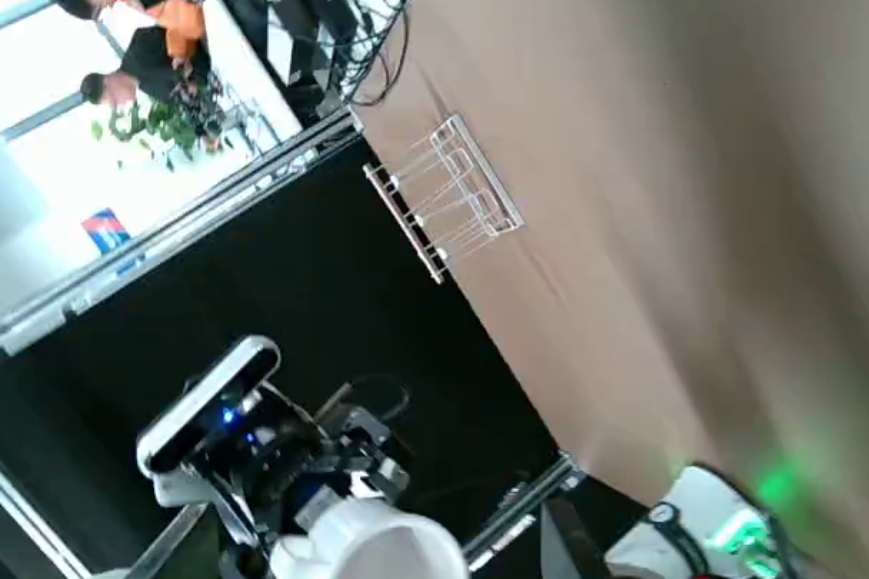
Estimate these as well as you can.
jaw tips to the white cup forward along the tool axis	15.7 centimetres
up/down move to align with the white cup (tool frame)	down: 11.7 centimetres
